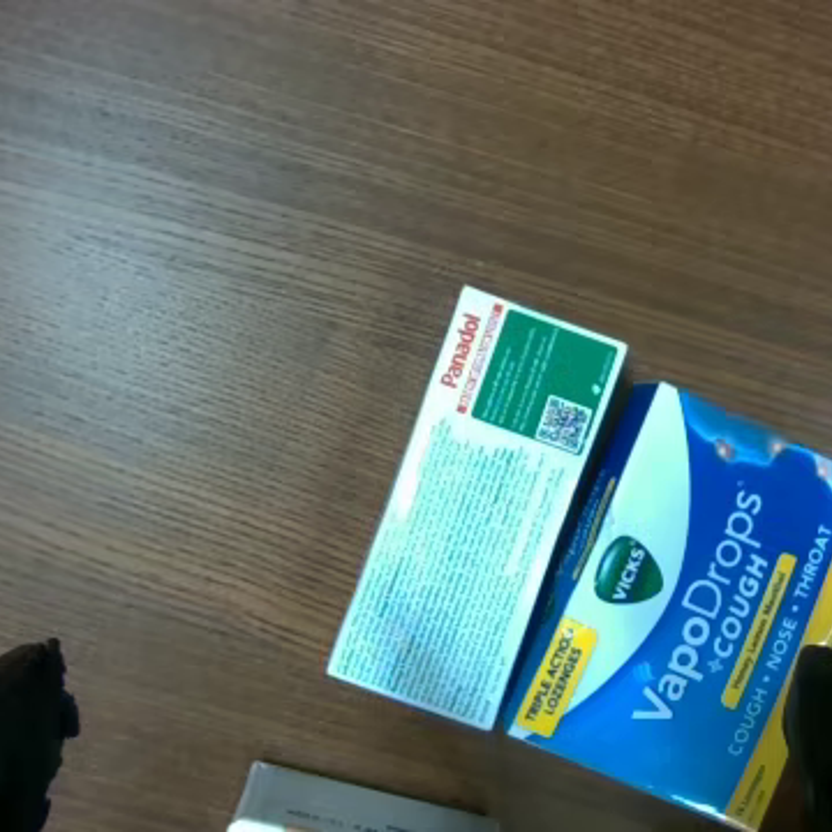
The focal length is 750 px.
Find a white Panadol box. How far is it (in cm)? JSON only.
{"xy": [477, 500], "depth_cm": 21.6}
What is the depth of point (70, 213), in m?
0.24
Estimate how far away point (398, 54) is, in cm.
24.5
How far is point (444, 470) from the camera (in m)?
0.22
